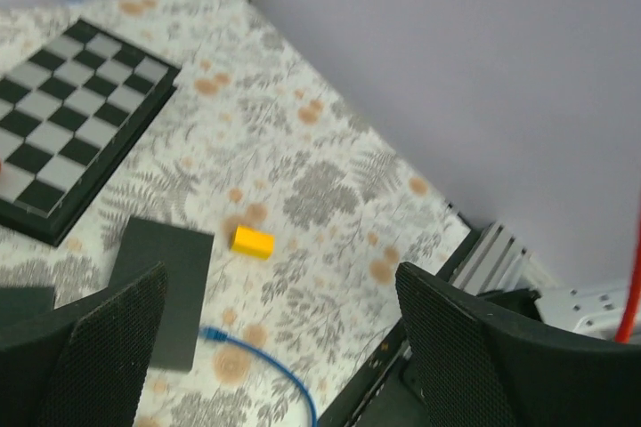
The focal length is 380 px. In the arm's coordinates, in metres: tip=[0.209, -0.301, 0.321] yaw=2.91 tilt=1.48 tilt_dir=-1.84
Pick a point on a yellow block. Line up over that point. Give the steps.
Yellow block: at (252, 242)
Spot straight below the gripper: (171, 394)
Offset right in the image ~ 0.065 m
Offset up in the image ~ 0.177 m
Image right, in the arm's axes = (cos(yaw), sin(yaw)) = (cos(2.91), sin(2.91)) = (-0.973, 0.230)
Image up, in the arm's axes = (-sin(yaw), cos(yaw)) = (-0.230, -0.973)
Move = offset right * image right + offset up * image up = 0.065 * (-0.973, 0.230) + 0.177 * (-0.230, -0.973) = (-0.104, -0.157) m
Target = tip + move = (0.209, -0.301) + (-0.104, -0.157) = (0.105, -0.458) m
Length of the move = sqrt((-0.104)**2 + (-0.157)**2) = 0.188 m
Already lined up (within 0.02 m)? 0.188 >= 0.02, so no
